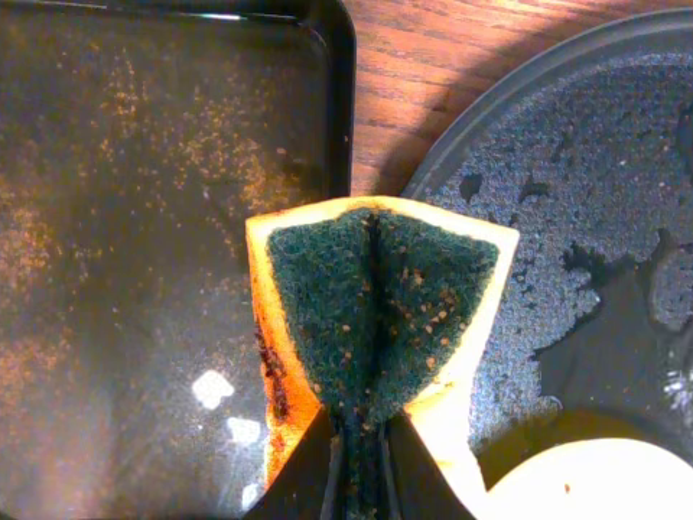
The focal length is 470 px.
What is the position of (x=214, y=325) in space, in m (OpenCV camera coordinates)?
(-0.064, 0.032, 0.229)

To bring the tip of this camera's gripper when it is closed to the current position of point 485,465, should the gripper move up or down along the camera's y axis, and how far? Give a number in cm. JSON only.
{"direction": "down", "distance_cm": 8.2}

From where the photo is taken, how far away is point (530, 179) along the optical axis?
0.778 ft

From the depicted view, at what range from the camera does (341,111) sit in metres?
0.22

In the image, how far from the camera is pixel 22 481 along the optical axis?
22.9cm

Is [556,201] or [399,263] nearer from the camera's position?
[399,263]

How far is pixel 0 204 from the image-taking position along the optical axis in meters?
0.21

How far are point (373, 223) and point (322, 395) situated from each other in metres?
0.04

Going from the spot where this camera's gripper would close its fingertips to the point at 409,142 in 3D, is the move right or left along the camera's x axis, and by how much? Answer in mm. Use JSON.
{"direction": "right", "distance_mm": 29}

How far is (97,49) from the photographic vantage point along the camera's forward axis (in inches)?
8.04

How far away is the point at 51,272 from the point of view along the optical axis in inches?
8.51

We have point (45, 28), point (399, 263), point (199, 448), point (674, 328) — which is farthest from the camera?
point (674, 328)

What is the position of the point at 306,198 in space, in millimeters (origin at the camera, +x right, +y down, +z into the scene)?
(-19, -29, 225)

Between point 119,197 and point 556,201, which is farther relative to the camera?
point 556,201

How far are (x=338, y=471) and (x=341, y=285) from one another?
0.128ft

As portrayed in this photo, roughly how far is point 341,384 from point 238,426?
0.17 meters

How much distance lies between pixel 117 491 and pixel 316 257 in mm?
209

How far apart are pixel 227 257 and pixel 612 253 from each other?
0.20 metres

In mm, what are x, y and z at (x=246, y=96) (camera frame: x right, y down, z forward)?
(-46, -75, 215)

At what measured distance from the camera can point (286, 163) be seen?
0.22 meters

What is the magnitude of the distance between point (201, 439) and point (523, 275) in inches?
7.32

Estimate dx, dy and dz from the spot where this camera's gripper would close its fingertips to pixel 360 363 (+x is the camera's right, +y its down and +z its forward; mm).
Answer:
(1, -13, 1)

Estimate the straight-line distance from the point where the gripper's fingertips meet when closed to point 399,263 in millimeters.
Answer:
35

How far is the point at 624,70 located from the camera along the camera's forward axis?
9.12 inches

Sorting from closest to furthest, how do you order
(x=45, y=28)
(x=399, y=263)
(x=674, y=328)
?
1. (x=399, y=263)
2. (x=45, y=28)
3. (x=674, y=328)

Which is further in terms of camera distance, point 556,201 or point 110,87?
point 556,201

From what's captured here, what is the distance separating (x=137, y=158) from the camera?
0.21 metres
